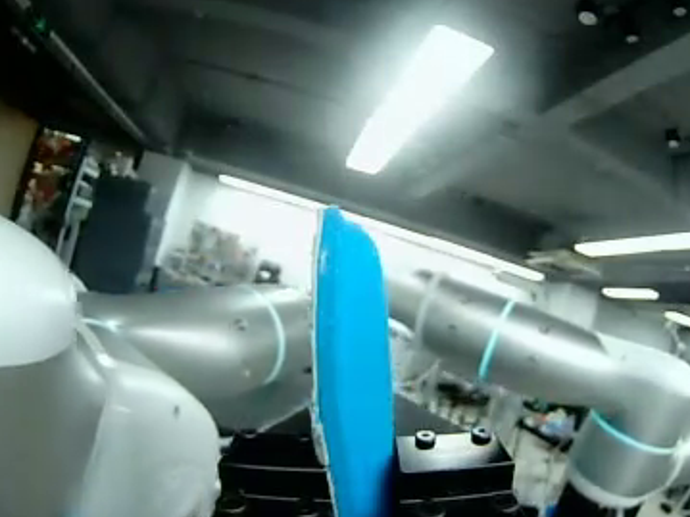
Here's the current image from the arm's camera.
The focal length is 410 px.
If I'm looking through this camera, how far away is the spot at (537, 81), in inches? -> approximately 108 inches
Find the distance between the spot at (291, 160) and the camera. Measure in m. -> approximately 6.16 metres
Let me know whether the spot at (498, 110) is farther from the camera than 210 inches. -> no
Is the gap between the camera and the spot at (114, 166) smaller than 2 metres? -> no
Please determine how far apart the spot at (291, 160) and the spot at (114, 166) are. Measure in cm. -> approximately 274 centimetres
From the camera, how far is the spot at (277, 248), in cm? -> approximately 651 centimetres
